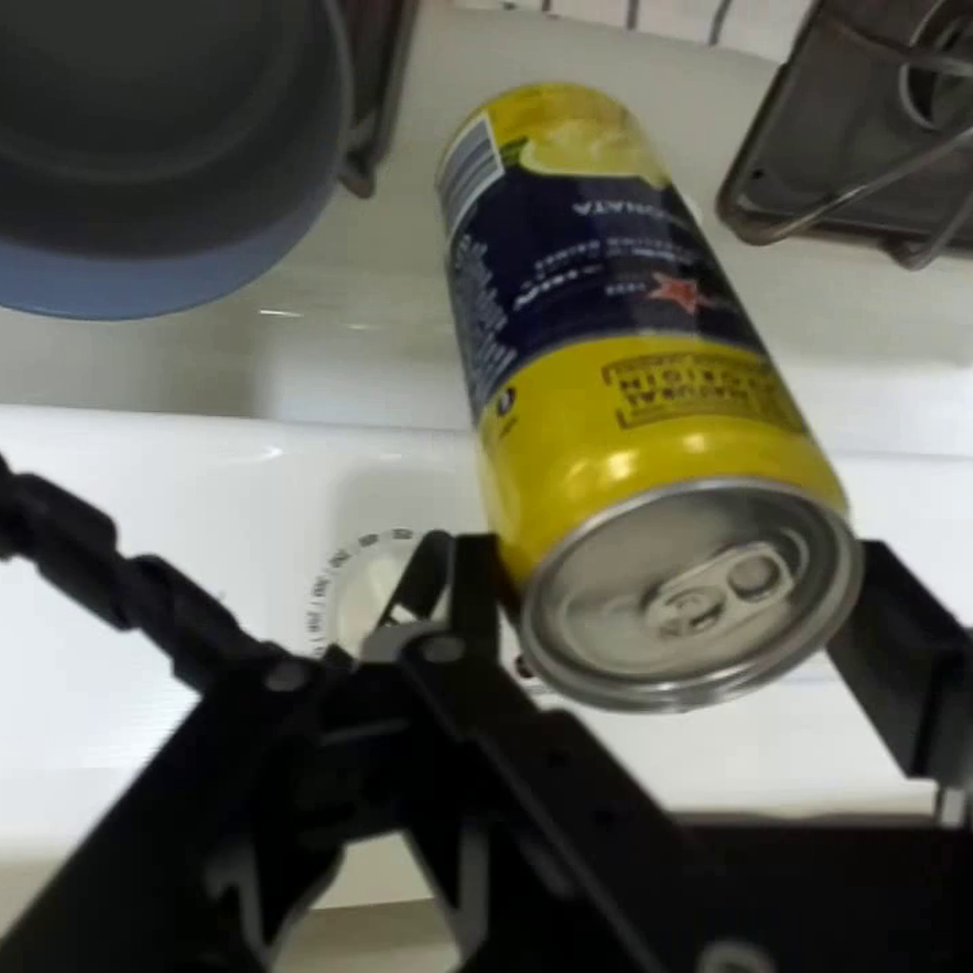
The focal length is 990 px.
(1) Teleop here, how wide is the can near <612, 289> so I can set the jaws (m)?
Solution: 0.049 m
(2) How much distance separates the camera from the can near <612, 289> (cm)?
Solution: 16.3 cm
